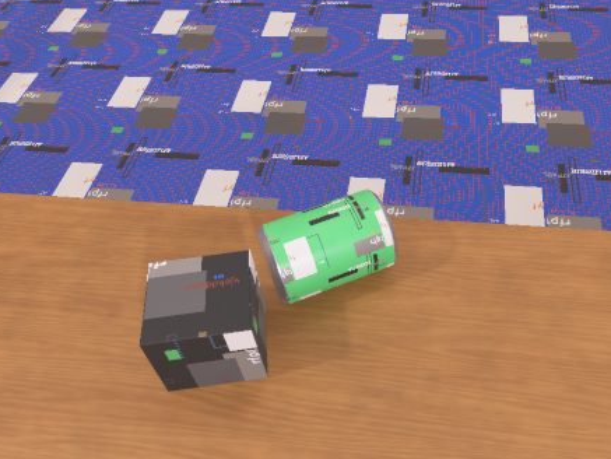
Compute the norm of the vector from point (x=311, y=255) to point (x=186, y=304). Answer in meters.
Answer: around 0.108 m
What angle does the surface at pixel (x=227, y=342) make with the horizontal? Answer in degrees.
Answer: around 90 degrees
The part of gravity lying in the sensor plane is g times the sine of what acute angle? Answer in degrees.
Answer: around 40 degrees
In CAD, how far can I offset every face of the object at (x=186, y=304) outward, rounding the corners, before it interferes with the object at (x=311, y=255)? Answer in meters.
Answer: around 0.013 m
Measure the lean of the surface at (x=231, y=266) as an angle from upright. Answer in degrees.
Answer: around 90 degrees
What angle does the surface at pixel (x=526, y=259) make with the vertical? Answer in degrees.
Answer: around 90 degrees
